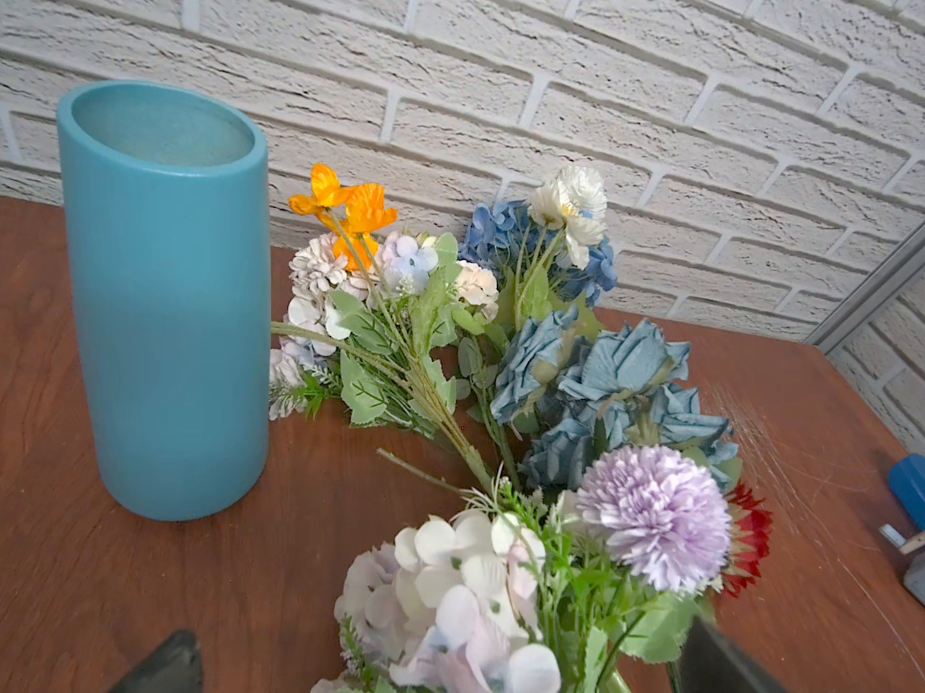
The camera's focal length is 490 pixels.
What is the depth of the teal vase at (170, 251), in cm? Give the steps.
Actual size ≈ 21.9 cm
Edge pixels: (157, 85), (193, 518)
Size in the image = √((193 - 157)² + (518 - 85)²) = 434 px
Depth = focal length · actual size / size in the image = 490 · 21.9 / 434 = 24.7 cm
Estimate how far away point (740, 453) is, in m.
0.514
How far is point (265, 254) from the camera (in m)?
0.231
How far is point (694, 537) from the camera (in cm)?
19.8
